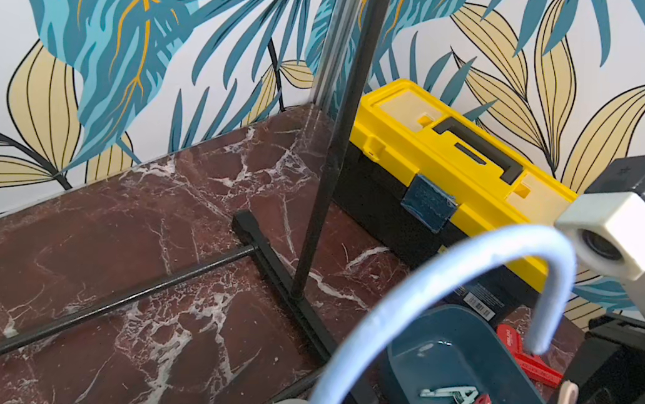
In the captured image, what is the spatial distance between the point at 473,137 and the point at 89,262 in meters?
0.557

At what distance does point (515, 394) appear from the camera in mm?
533

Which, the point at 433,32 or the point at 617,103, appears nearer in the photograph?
the point at 617,103

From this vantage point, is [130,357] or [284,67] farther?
[284,67]

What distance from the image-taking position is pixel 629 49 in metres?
0.560

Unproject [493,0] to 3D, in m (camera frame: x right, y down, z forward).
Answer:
(0.256, -0.284, 0.646)

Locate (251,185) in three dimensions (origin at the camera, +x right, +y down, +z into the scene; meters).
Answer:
(-0.119, -0.025, 0.691)

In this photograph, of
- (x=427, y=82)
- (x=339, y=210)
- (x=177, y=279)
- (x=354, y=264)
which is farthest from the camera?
(x=427, y=82)

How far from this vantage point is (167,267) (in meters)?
0.547

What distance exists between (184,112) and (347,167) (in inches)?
11.19

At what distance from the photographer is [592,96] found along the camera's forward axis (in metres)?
0.605

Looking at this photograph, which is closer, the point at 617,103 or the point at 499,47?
the point at 617,103

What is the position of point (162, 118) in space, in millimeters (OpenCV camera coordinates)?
(-258, -125, 660)

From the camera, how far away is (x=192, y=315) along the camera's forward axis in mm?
514

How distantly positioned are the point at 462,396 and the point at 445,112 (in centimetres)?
37.9

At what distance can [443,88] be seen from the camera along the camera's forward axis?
75.1cm

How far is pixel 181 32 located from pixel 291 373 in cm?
46.1

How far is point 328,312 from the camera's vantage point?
578 millimetres

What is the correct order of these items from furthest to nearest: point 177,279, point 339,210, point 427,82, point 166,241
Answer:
point 427,82 → point 339,210 → point 166,241 → point 177,279

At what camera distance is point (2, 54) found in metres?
0.439

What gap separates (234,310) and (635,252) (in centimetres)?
44.5

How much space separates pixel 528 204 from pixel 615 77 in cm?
19.8

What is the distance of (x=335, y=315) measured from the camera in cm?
57.7
